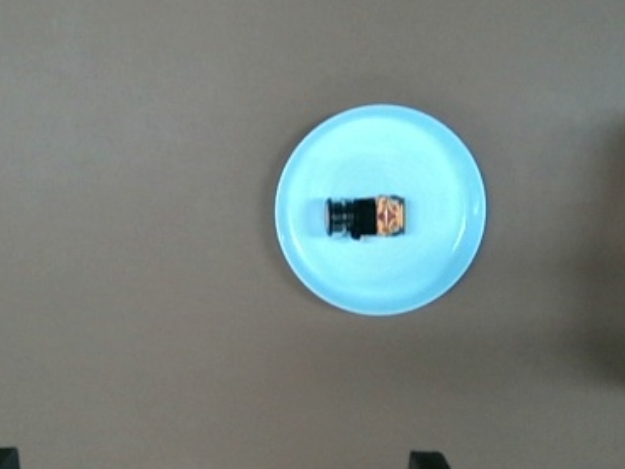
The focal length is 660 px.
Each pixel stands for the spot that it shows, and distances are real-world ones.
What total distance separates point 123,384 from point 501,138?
1.362 feet

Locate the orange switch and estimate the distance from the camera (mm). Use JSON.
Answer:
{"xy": [371, 218], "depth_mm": 577}

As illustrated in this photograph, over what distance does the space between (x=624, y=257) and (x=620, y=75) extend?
164mm

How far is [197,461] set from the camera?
2.021 feet

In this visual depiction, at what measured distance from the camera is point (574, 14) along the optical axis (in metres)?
0.603

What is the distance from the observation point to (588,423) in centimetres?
63.7

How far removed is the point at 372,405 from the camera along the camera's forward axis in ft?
2.043

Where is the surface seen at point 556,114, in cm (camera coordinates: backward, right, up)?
(-61.0, 21.7, 10.7)

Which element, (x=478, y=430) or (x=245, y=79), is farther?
(x=478, y=430)

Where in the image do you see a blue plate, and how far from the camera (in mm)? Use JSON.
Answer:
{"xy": [386, 146], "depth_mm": 598}

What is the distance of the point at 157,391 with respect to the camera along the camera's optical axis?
0.607m

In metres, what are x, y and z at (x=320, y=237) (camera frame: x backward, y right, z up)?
(-0.602, 0.006, -0.002)

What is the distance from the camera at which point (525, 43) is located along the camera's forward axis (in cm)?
60.2

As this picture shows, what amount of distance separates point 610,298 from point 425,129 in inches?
9.16

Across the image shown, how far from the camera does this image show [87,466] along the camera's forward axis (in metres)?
0.609

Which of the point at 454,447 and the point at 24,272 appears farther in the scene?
the point at 454,447

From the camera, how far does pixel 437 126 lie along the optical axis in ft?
1.925

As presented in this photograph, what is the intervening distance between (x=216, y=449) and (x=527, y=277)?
33.0cm
